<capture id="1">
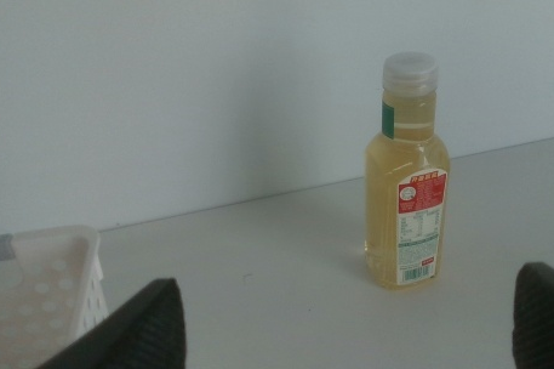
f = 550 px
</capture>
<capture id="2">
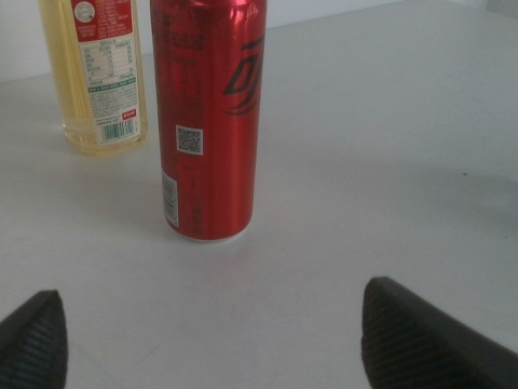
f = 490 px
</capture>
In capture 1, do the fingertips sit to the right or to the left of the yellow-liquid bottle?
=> left
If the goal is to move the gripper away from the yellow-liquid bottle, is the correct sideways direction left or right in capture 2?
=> right
